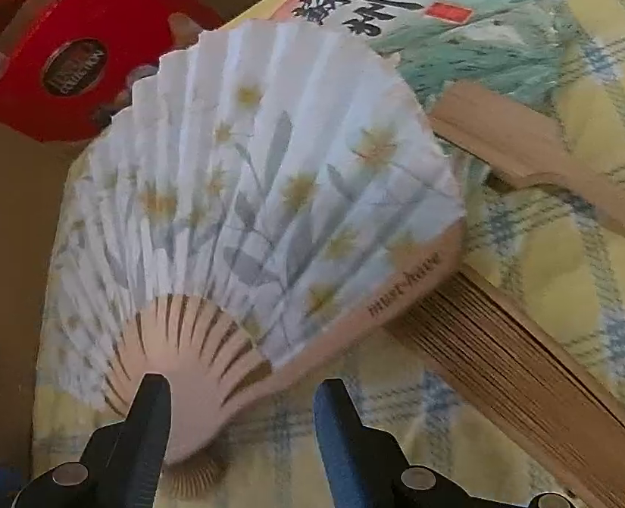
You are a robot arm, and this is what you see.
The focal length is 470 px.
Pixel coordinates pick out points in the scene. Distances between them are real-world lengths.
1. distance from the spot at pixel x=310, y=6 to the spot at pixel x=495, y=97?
The segment joining the spot at pixel x=310, y=6 and the spot at pixel x=495, y=97 has a length of 0.127 m.
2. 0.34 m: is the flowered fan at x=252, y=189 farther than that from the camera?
No.
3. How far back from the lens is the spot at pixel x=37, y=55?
As far as I can tell, the spot at pixel x=37, y=55 is 0.491 m from the camera.
